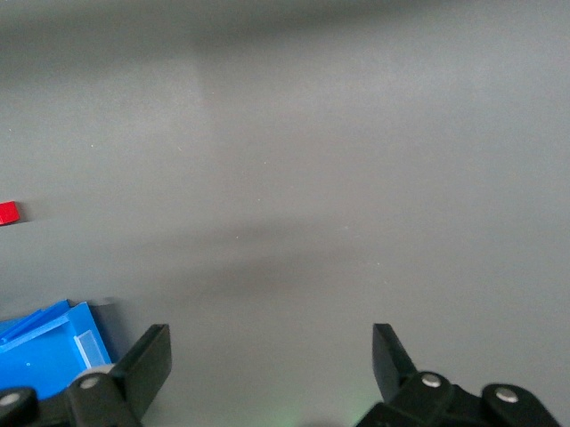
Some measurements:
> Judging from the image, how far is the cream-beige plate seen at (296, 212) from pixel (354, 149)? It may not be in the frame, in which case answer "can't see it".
can't see it
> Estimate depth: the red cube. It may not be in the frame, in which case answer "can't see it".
24.3 inches.
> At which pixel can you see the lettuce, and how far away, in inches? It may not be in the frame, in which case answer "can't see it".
can't see it
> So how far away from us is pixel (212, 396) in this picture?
27.8 inches.
